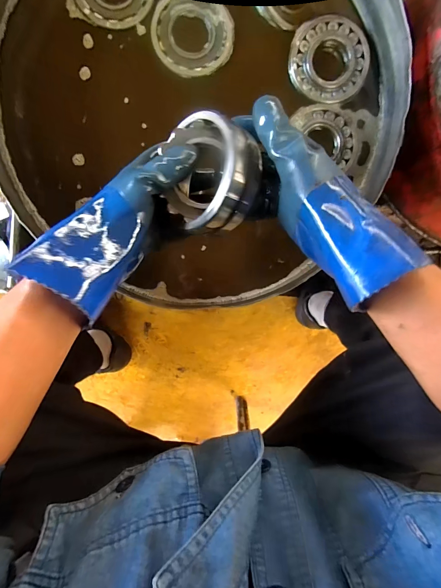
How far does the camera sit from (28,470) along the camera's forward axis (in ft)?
1.026

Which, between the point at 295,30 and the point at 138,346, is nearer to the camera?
the point at 295,30

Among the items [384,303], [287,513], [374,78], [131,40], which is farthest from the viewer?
[374,78]

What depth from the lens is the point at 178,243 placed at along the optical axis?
739 mm

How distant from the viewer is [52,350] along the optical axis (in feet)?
0.881

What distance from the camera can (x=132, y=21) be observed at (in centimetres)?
42.4

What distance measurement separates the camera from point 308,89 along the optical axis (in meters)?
0.453

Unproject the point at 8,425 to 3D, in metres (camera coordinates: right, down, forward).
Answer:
(-0.174, 0.108, 0.242)

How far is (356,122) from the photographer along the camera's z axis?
464mm

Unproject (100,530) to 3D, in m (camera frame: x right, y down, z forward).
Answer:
(-0.088, 0.173, 0.216)

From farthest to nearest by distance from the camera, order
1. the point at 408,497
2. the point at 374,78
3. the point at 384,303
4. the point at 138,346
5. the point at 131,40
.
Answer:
the point at 138,346 > the point at 374,78 > the point at 131,40 > the point at 384,303 > the point at 408,497

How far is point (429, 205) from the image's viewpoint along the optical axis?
1.803ft

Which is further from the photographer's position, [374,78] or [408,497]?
[374,78]

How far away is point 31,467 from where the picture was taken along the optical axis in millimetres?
316

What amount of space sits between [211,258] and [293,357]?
386 millimetres

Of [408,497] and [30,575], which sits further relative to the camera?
[408,497]

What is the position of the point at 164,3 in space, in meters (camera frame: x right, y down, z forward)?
(-0.080, -0.417, 0.425)

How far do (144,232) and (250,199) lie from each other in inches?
4.36

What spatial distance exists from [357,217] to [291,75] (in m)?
0.340

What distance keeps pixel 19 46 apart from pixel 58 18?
0.072m

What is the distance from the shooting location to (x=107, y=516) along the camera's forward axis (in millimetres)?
225

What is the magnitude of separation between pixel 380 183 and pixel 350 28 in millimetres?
241

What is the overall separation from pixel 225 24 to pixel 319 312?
1.862 feet
